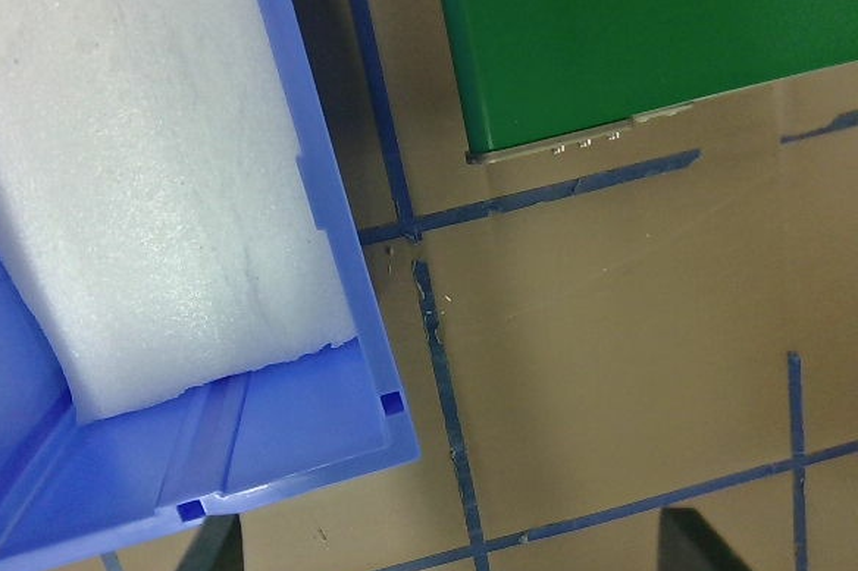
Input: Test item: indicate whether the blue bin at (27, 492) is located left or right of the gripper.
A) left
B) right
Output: A
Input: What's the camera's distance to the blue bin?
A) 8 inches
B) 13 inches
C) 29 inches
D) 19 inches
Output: B
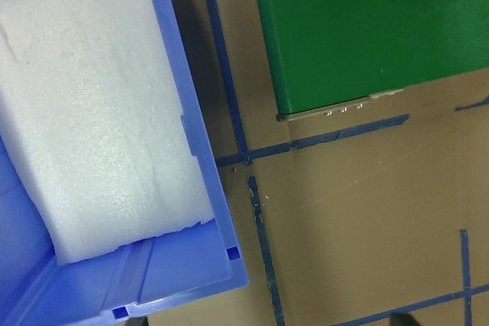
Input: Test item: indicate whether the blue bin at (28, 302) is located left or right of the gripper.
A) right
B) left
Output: B
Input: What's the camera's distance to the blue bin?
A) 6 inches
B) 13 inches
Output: B
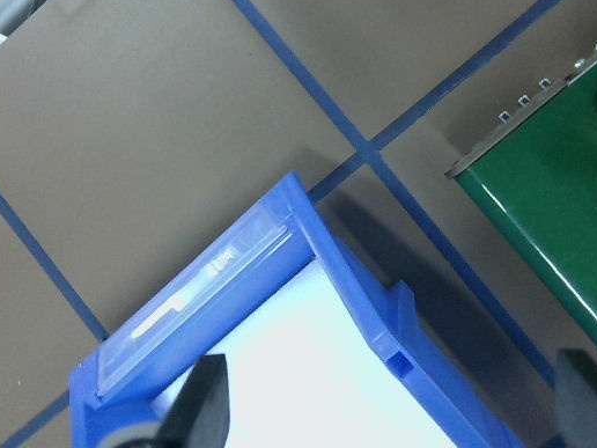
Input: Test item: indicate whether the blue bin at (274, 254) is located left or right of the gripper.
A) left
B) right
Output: A
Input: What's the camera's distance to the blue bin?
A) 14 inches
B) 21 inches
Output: A
